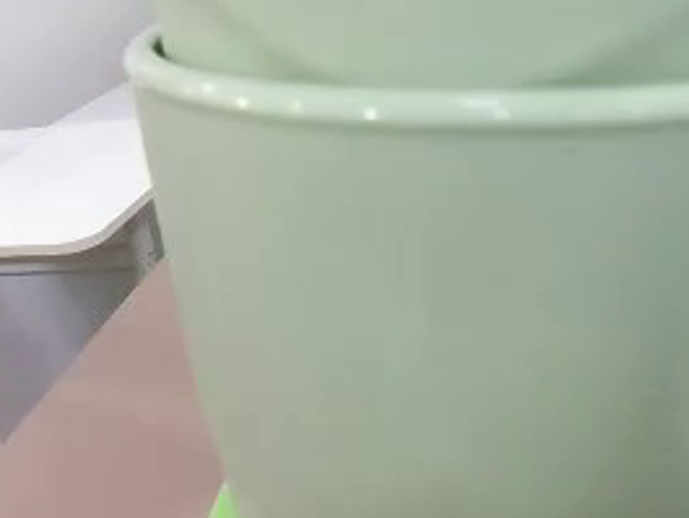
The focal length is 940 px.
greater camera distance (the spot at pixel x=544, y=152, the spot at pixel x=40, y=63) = the spot at pixel x=40, y=63
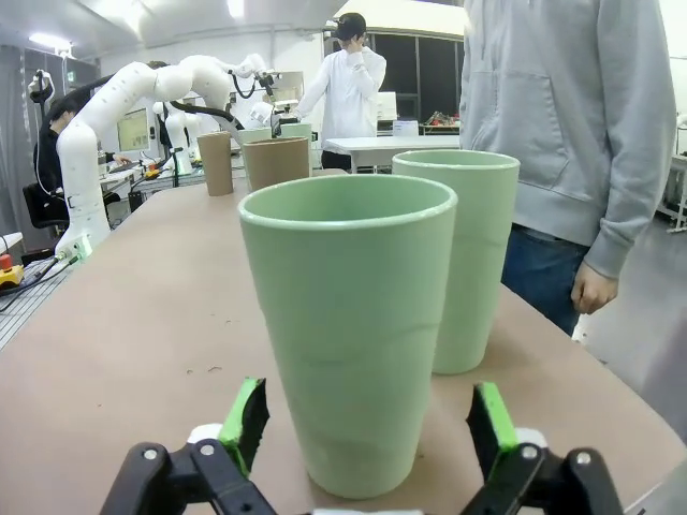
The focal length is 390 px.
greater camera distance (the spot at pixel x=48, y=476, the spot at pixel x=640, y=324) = the spot at pixel x=640, y=324
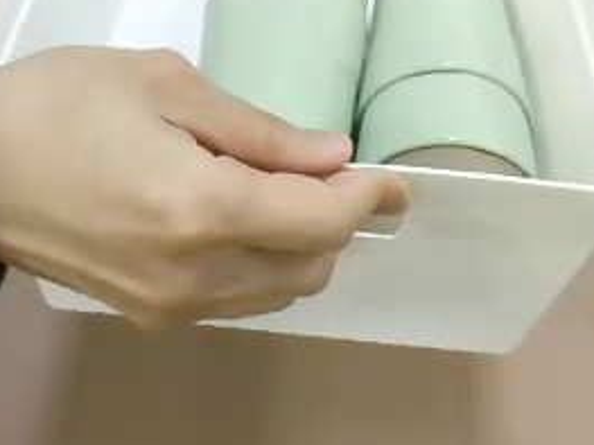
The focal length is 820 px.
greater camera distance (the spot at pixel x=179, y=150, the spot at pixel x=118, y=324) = the spot at pixel x=118, y=324
